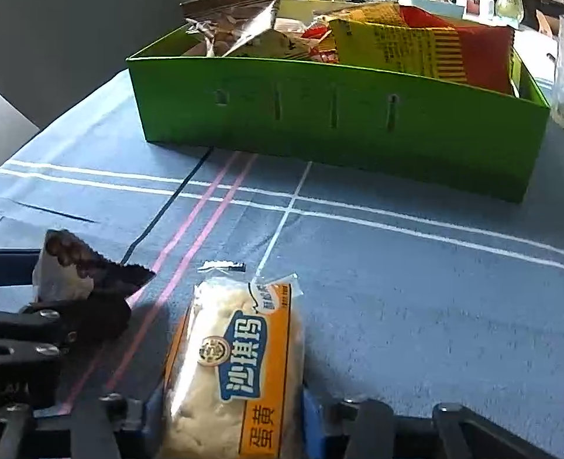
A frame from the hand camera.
Nearer to camera: the surface at 451,260, or the surface at 196,13?
[A] the surface at 196,13 [B] the surface at 451,260
[B]
The surface at 112,321 to the surface at 451,260, how far?
[A] 3 centimetres [B] 10 centimetres [C] 17 centimetres [D] 6 centimetres
[C]
Work out how far the surface at 99,410 is from the camera's viewpoint.
[A] 8 centimetres [B] 5 centimetres
[A]
How far is the surface at 23,392 from where the picture was taken?
[A] 15 centimetres [B] 10 centimetres
[B]
The surface at 112,321 is how far from the camera?
[A] 17 centimetres [B] 9 centimetres
[A]
need distance the surface at 196,13 to the surface at 99,410
[A] 53 centimetres [B] 29 centimetres
[B]
